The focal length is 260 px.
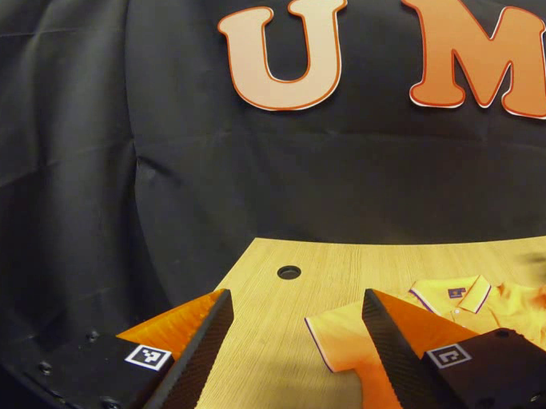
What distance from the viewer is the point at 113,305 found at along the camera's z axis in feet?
1.951

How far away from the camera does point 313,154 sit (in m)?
0.588

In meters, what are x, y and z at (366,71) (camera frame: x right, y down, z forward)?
(0.192, -0.316, 0.443)

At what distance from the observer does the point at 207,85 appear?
58.3 centimetres

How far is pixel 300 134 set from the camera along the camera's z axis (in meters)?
0.576

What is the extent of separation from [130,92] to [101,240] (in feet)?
1.573

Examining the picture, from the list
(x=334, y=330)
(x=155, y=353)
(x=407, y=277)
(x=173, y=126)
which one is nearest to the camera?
(x=155, y=353)

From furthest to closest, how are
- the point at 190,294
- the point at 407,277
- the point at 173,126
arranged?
the point at 190,294 > the point at 173,126 > the point at 407,277

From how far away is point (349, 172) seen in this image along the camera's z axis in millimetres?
577

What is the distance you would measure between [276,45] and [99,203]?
2.093ft

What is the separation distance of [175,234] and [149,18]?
76.8 cm

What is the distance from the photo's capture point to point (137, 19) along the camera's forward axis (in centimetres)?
50.2

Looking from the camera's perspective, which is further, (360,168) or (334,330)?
(360,168)

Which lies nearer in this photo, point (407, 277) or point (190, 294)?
point (407, 277)

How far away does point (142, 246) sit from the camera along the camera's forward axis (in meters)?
0.716

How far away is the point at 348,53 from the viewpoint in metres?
0.436

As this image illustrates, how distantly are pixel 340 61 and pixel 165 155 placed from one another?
0.529m

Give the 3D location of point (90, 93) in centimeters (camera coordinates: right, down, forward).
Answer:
(-49.9, -31.6, 49.1)

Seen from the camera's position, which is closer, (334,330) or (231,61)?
(334,330)

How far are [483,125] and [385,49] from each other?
282mm

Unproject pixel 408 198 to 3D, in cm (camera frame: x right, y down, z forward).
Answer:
(32.8, -1.2, 55.8)

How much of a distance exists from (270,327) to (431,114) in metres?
0.594

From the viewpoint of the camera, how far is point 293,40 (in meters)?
0.471
